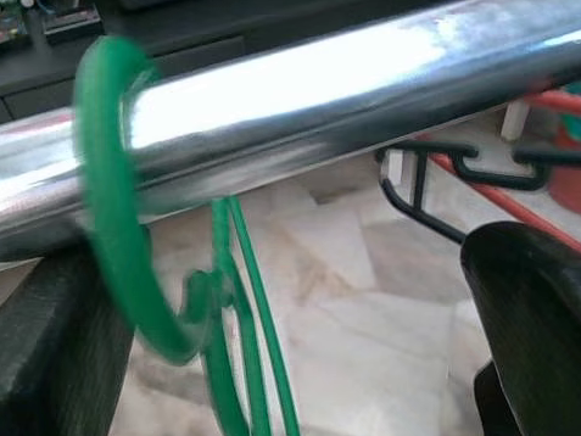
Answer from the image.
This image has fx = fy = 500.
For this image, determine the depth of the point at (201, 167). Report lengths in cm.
7.6 centimetres
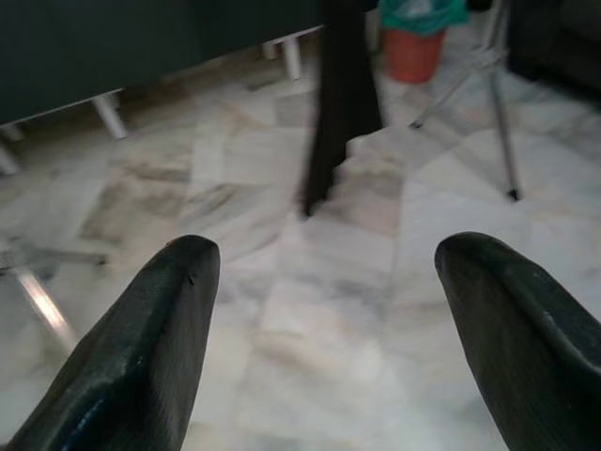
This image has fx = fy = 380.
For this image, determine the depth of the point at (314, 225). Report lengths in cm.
100.7 centimetres
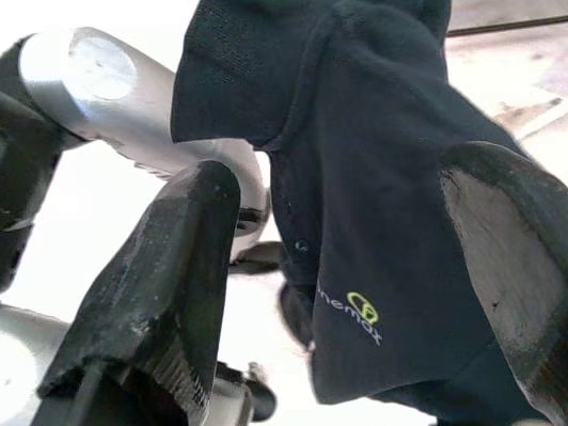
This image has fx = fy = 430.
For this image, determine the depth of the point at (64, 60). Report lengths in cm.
29.4 centimetres
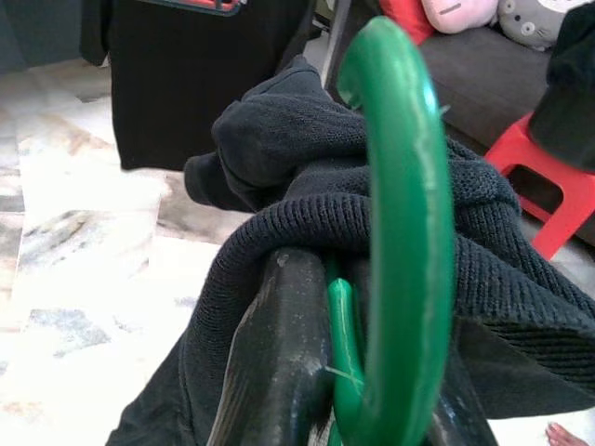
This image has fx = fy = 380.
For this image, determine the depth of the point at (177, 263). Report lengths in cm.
98.5 centimetres
